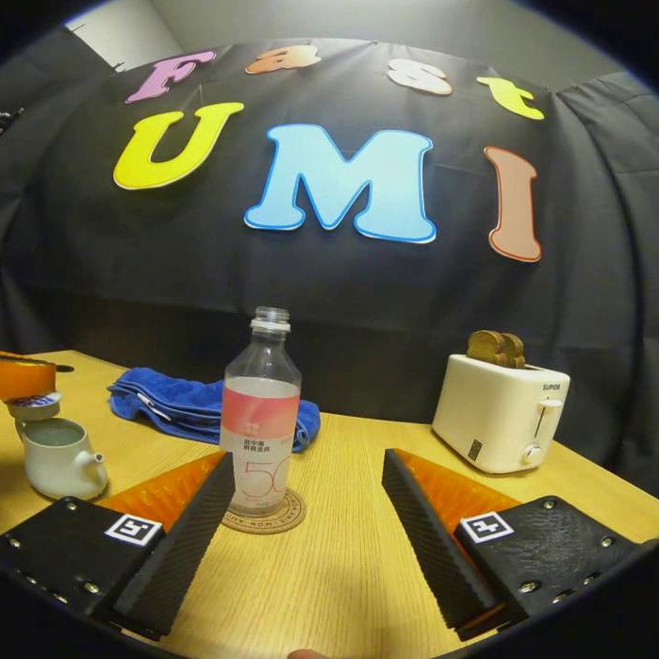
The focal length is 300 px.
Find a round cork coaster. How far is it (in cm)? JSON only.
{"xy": [274, 523], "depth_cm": 20.8}
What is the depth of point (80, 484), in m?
0.154
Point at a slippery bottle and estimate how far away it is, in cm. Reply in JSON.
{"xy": [262, 382], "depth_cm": 20.7}
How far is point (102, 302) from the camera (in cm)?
59.3
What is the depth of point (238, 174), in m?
0.544
